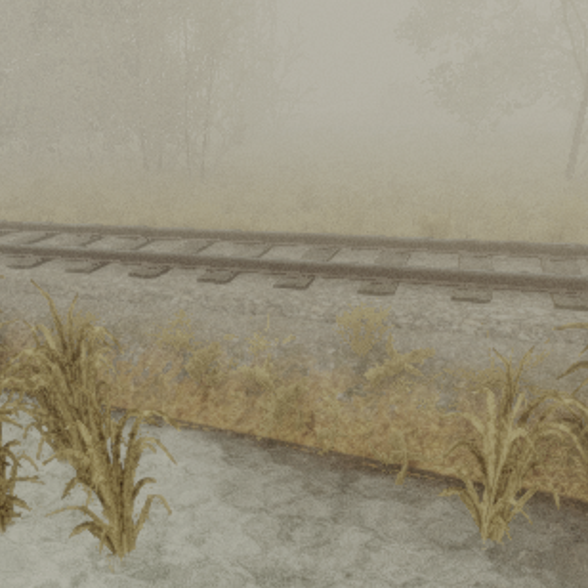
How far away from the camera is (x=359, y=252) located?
9187mm

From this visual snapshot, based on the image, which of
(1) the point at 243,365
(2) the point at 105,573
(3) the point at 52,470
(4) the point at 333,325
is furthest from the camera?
(4) the point at 333,325

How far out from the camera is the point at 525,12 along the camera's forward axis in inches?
1125

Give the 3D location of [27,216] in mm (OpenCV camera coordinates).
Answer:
(-6010, -1707, 13403)

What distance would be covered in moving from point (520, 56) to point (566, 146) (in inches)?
262

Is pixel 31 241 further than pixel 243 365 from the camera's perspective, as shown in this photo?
Yes

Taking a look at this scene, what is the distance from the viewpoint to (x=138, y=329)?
6.64 meters

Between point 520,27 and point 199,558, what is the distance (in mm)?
27413

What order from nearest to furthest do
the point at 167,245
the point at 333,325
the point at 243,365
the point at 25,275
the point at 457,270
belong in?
the point at 243,365 < the point at 333,325 < the point at 457,270 < the point at 25,275 < the point at 167,245

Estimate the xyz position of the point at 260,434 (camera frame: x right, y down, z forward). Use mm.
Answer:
(-310, 1261, 5322)

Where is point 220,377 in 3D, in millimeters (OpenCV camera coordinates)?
(-744, 839, 5953)

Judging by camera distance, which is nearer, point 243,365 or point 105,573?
point 105,573

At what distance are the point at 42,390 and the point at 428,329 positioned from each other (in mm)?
3913

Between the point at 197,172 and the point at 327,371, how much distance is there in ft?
53.3

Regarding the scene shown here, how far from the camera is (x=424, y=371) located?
5830mm

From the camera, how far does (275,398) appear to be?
532 centimetres

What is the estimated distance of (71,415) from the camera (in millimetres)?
4430

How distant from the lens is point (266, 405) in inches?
214

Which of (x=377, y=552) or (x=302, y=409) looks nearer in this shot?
(x=377, y=552)

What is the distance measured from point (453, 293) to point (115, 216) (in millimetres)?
9119

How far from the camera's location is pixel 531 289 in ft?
23.7

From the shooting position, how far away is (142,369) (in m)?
6.21
